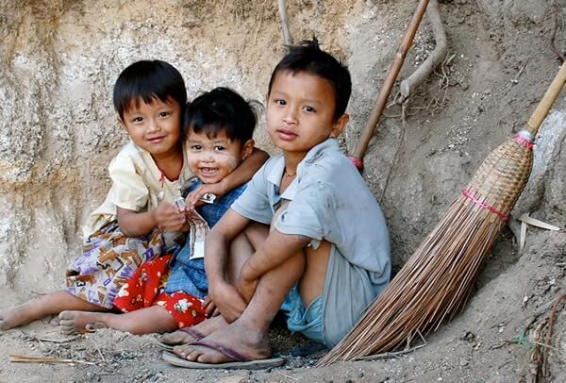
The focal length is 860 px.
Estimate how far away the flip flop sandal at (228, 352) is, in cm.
261.3
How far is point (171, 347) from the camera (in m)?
2.84
